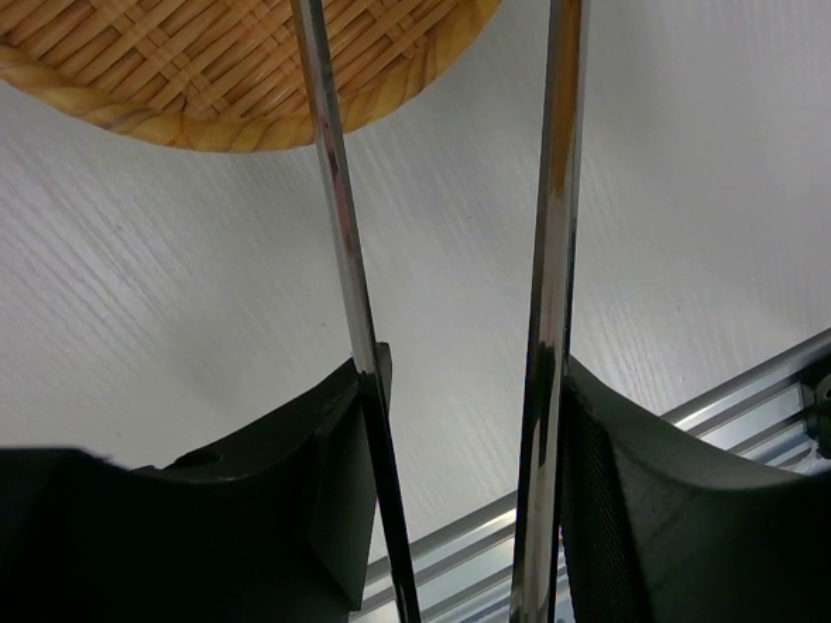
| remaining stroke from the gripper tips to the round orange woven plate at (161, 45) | 7 cm |
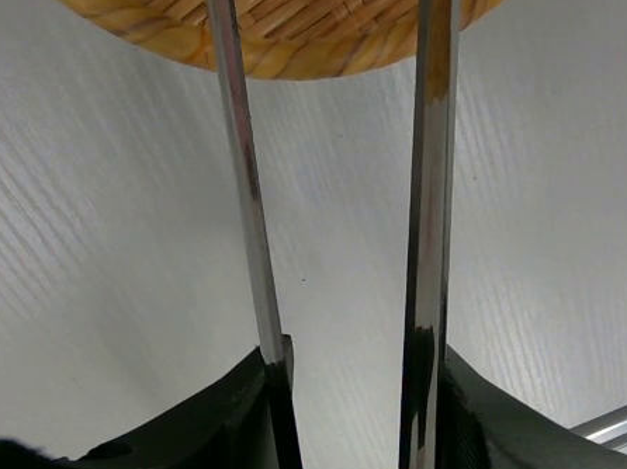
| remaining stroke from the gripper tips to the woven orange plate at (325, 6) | 6 cm |
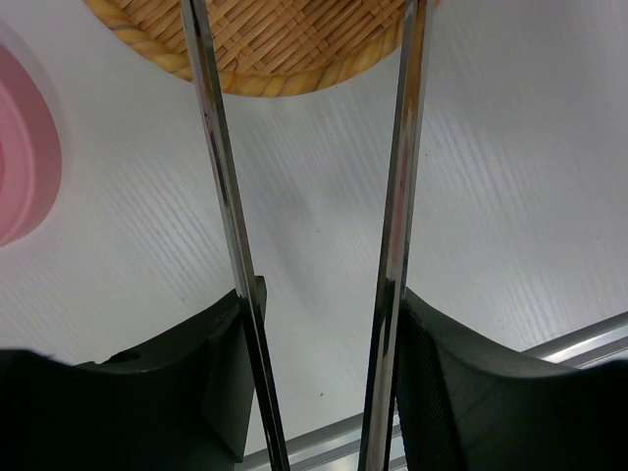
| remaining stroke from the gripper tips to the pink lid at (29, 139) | 6 cm |
